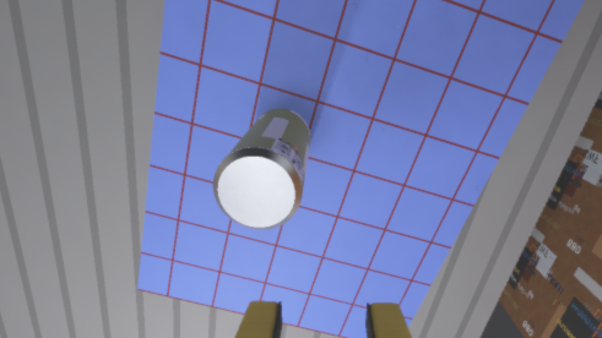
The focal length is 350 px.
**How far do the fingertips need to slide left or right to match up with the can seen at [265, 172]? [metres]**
Left: 0.034 metres.

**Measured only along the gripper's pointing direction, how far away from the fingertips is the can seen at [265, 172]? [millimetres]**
Roughly 101 millimetres.

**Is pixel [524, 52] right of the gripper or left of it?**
Right.

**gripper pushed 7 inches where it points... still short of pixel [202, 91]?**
Yep.

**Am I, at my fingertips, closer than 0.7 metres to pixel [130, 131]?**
Yep.

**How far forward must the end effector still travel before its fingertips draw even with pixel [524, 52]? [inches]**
Roughly 9.2 inches.

